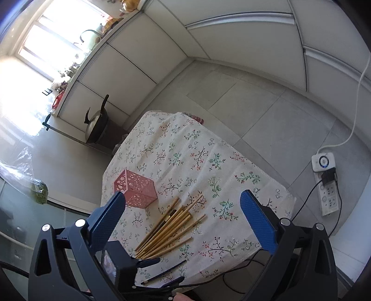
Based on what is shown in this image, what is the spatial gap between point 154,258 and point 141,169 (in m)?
0.31

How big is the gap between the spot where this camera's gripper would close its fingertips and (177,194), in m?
0.23

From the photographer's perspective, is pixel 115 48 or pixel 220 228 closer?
pixel 220 228

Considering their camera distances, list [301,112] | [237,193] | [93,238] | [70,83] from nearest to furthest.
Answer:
[93,238]
[237,193]
[301,112]
[70,83]

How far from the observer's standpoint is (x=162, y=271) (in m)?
0.27

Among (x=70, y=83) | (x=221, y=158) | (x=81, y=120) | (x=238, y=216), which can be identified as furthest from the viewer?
(x=81, y=120)

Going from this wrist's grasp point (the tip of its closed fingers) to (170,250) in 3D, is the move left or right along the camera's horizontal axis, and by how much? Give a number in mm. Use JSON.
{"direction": "left", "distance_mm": 32}

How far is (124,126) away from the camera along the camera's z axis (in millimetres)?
1341

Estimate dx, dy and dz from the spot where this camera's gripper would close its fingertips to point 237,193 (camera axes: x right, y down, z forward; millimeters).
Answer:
(104, 42, 129)

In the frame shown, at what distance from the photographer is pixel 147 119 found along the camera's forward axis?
0.60 meters

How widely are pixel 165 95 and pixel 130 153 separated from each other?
0.84m

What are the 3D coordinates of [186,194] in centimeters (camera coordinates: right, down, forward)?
(0.7, 9.8, 33.3)

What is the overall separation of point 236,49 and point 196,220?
2.504ft

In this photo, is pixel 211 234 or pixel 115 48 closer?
pixel 211 234

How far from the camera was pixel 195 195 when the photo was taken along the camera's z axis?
0.32 m

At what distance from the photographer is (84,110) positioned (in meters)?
1.04

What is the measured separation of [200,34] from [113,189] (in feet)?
3.20

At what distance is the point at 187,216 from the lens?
0.993 feet

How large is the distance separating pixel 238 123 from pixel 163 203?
1.639 ft

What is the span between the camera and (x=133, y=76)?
1.08 meters

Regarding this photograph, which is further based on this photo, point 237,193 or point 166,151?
point 166,151

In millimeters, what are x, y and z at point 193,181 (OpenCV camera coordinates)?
(26, 67, 336)

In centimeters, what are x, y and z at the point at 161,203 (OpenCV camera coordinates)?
(-5.8, 13.7, 36.4)

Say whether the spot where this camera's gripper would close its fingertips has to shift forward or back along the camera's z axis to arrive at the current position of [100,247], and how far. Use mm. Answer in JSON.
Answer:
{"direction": "back", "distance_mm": 64}

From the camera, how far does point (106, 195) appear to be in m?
0.59

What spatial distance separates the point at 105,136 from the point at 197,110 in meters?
0.75

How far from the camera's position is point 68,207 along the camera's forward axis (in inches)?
19.08
